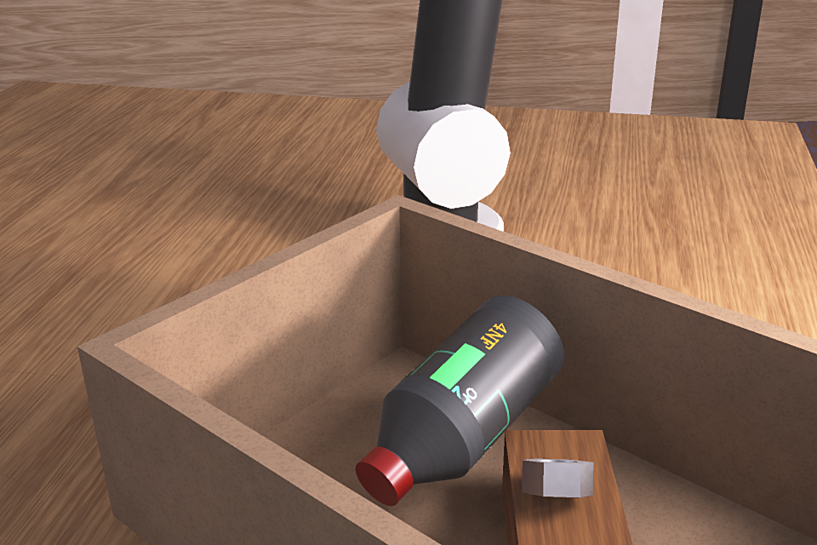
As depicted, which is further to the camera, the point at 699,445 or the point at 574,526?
the point at 699,445

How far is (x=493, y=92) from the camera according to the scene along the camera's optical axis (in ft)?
10.275

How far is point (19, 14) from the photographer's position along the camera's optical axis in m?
2.879

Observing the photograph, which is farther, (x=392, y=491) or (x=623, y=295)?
(x=623, y=295)

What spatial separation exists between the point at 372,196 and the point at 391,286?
11.93 inches

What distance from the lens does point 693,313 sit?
21.12 inches

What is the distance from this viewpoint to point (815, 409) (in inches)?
19.98

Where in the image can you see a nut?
(557, 478)

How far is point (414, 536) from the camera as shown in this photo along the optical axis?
383mm

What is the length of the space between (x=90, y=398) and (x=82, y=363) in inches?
0.93

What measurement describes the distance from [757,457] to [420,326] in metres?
0.254

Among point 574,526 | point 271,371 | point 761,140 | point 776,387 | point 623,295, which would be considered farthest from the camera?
point 761,140

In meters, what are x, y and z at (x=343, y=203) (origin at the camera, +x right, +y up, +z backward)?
(-0.066, 0.069, -0.959)

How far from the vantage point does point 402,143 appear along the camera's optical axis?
2.555 ft

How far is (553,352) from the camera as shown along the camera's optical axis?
560 millimetres

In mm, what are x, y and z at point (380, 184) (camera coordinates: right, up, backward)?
(-29, 93, -1002)

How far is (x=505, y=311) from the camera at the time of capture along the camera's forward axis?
0.561 meters

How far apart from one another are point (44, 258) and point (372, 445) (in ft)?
1.352
